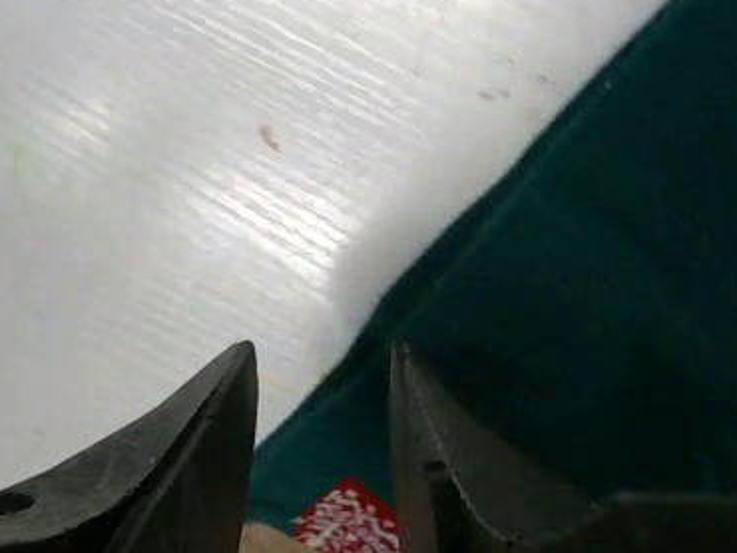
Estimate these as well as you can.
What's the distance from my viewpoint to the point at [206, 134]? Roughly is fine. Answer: 172 mm
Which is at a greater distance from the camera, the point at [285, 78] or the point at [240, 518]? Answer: the point at [285, 78]
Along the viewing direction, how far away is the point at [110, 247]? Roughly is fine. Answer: 186 mm
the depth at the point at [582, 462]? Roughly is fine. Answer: 169 mm
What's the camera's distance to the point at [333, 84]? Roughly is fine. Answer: 162 mm
